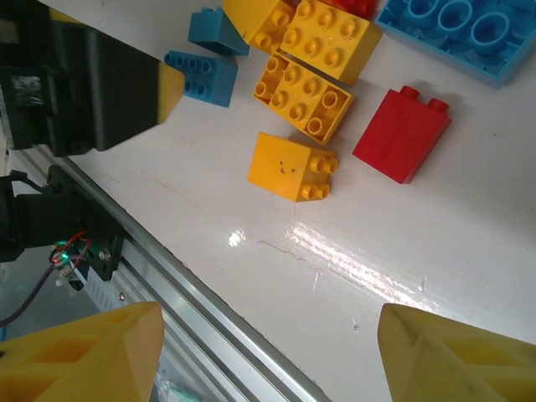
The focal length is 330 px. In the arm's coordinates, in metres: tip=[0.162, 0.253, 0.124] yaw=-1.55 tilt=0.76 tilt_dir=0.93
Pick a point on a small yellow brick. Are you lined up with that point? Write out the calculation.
Small yellow brick: pixel (289, 167)
Where the gripper would land if lowered straight down: (391, 257)
Error right in the picture ≈ -0.047 m
Error up in the picture ≈ 0.050 m
Picture right, in the arm's axes = (cos(yaw), sin(yaw)) = (cos(-1.55), sin(-1.55)) = (0.021, -1.000)
Picture up, in the arm's axes = (-sin(yaw), cos(yaw)) = (1.000, 0.021)
Move = error right × picture right + error up × picture up = -0.047 × (0.021, -1.000) + 0.050 × (1.000, 0.021) = (0.049, 0.048) m
New position = tip + move = (0.162, 0.253) + (0.049, 0.048) = (0.211, 0.301) m
Length of the move = √(0.049² + 0.048²) = 0.069 m
Lined up (within 0.02 m)? 0.069 ≥ 0.02, so no
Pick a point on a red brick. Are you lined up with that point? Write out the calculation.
Red brick: pixel (402, 134)
Where the gripper would land if lowered straight down: (391, 257)
Error right in the picture ≈ 0.009 m
Error up in the picture ≈ 0.065 m
Picture right, in the arm's axes = (cos(yaw), sin(yaw)) = (cos(-1.55), sin(-1.55)) = (0.021, -1.000)
Picture up, in the arm's axes = (-sin(yaw), cos(yaw)) = (1.000, 0.021)
Move = error right × picture right + error up × picture up = 0.009 × (0.021, -1.000) + 0.065 × (1.000, 0.021) = (0.065, -0.008) m
New position = tip + move = (0.162, 0.253) + (0.065, -0.008) = (0.227, 0.245) m
Length of the move = √(0.065² + (-0.008)²) = 0.065 m
Lined up (within 0.02 m)? 0.065 ≥ 0.02, so no
